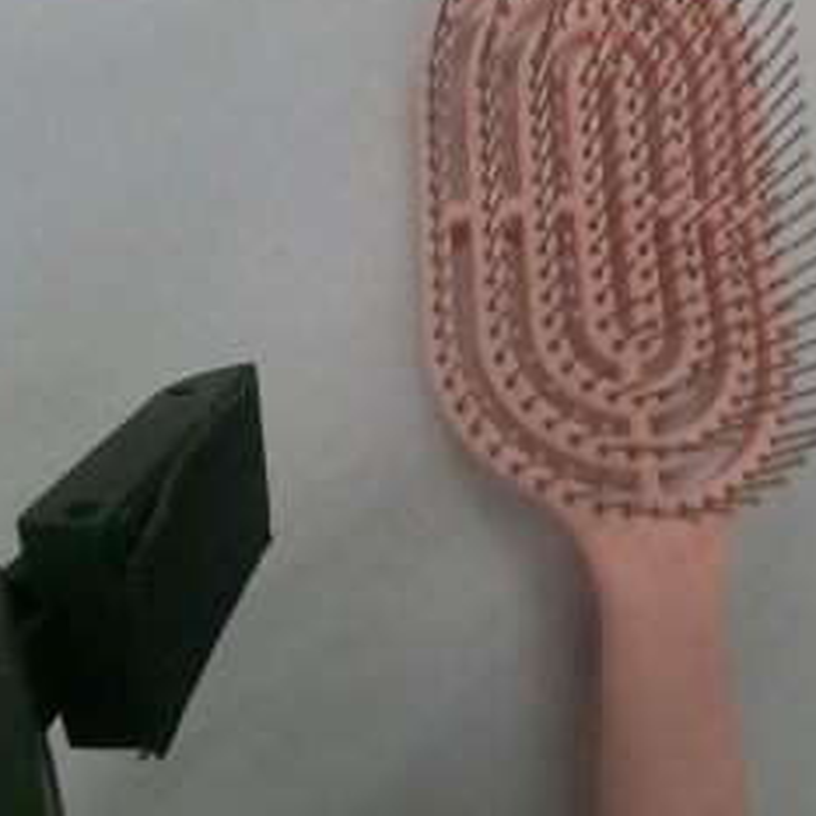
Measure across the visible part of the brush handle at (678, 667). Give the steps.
True span ≈ 2.1 cm
Opposite edges: (599, 673), (725, 664)
Span in the image = √((725 - 599)² + (673 - 664)²) = 126 px
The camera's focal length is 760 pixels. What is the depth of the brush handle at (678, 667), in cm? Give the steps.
Distance = focal length · true span / span in the image = 760 · 2.1 / 126 = 12.7 cm
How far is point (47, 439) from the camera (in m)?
0.137
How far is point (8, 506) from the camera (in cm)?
13.5
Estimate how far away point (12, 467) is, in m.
0.136
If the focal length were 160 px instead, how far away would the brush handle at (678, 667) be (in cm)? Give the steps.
Distance = focal length · true span / span in the image = 160 · 2.1 / 126 = 2.7 cm
